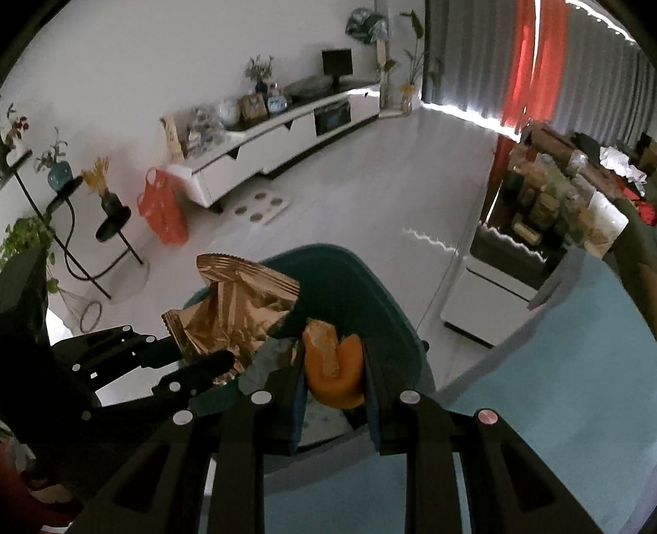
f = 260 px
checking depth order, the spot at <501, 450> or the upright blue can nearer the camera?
no upright blue can visible
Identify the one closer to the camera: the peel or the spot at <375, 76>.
peel
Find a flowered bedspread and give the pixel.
no flowered bedspread in view
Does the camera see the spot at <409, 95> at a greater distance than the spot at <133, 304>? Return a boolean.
true
